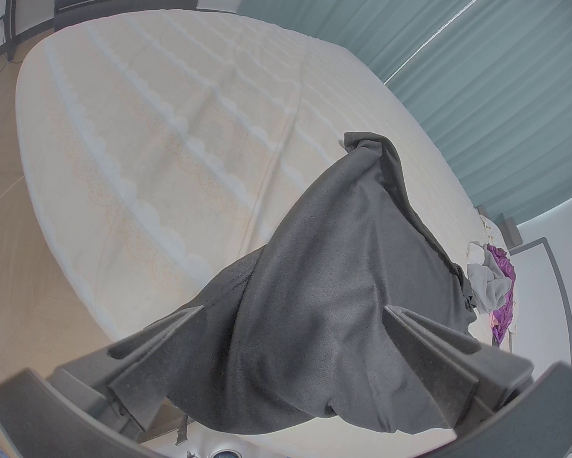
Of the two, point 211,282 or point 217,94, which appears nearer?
point 211,282

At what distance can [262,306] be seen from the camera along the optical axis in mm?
133

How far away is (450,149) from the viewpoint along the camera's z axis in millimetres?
1111

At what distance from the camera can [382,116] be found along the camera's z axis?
0.508 meters

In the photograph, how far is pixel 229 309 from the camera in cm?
12.5

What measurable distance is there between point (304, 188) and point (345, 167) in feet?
0.196

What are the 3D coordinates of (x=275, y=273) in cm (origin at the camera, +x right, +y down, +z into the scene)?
(-0.8, 3.4, 14.6)

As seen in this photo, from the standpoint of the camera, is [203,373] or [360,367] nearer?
[203,373]

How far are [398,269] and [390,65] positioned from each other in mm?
1564

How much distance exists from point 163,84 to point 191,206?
0.532ft

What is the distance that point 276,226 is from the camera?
0.178m

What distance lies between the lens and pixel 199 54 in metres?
0.211

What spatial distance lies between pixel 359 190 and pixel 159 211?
23.6cm

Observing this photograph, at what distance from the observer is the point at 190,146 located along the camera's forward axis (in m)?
0.160

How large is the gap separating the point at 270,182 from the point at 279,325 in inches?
5.17

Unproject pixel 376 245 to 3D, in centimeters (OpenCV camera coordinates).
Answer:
(11.3, 2.2, 22.6)

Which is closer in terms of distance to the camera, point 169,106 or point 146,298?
point 146,298

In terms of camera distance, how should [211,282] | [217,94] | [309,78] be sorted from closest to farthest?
[211,282] < [217,94] < [309,78]

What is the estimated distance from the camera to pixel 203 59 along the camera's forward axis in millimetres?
211

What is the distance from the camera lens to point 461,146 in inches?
40.92

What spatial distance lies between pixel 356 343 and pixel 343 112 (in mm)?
402

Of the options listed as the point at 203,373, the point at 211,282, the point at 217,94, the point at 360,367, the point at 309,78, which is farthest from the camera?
the point at 309,78

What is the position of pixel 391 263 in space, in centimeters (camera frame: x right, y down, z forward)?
(14.1, 4.8, 23.6)
